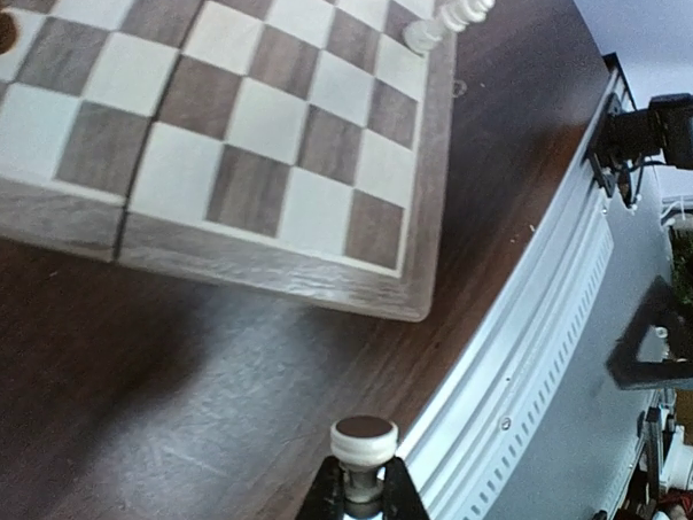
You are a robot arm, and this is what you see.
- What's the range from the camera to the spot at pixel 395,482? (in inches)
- Looks like 3.0 inches.
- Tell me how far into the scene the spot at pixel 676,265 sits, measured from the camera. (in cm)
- 60.1 centimeters or so.
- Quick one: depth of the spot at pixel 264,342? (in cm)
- The depth is 16.8 centimeters.
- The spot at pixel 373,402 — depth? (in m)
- Estimated at 0.198 meters.
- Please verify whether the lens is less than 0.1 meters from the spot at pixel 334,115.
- no
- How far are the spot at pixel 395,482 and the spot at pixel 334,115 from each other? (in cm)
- Approximately 14.4 centimeters.
